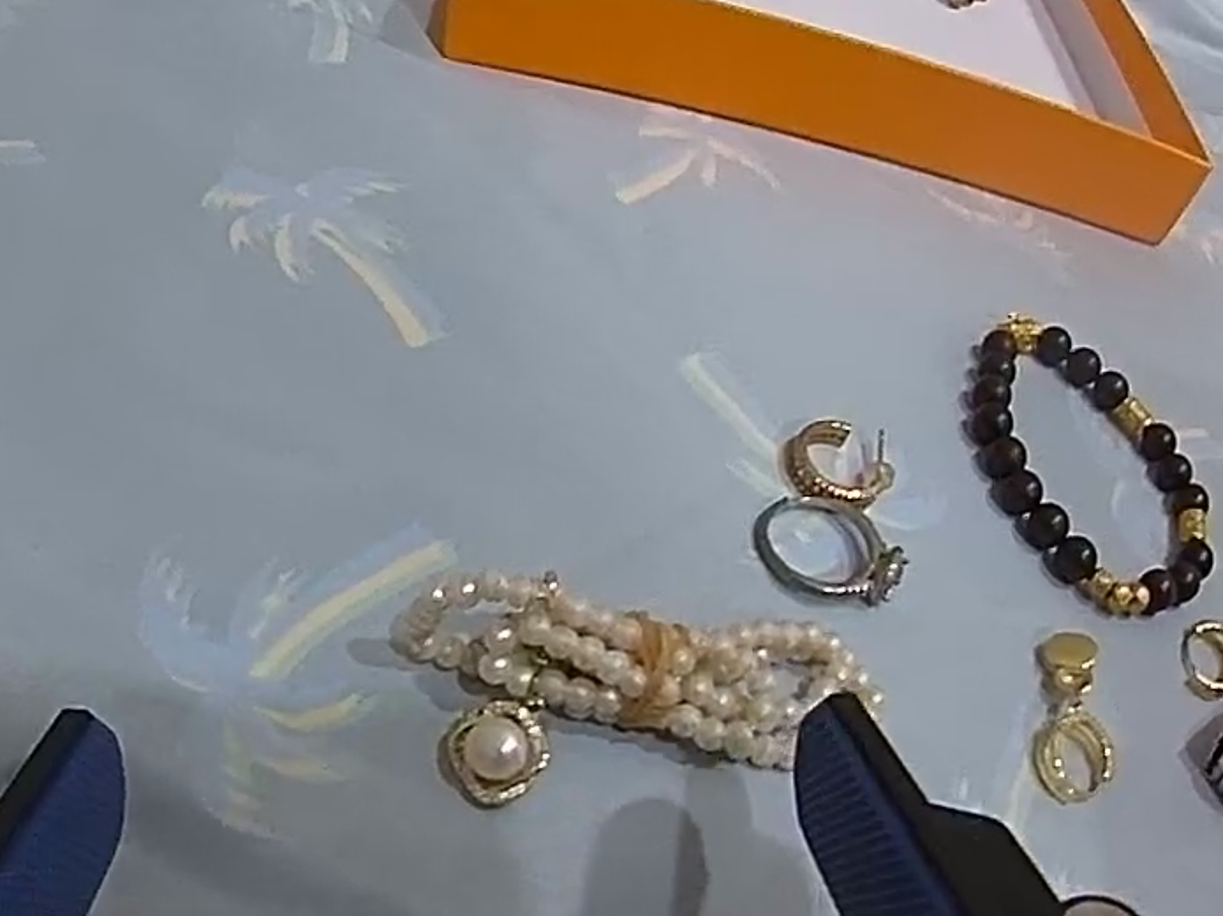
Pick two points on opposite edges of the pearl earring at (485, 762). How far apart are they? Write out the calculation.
Actual size ≈ 1.4 cm
Edges: (457, 787), (536, 718)
Apparent size = √((536 - 457)² + (787 - 718)²) = 105 px
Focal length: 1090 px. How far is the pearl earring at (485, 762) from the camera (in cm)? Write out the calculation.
Distance = focal length × actual size / apparent size = 1090 × 1.4 / 105 = 14.5 cm
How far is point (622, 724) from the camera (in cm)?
14.0
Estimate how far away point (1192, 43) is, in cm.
35.3
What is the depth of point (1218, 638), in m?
0.165
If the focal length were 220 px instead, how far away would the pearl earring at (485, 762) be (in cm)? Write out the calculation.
Distance = focal length × actual size / apparent size = 220 × 1.4 / 105 = 2.9 cm
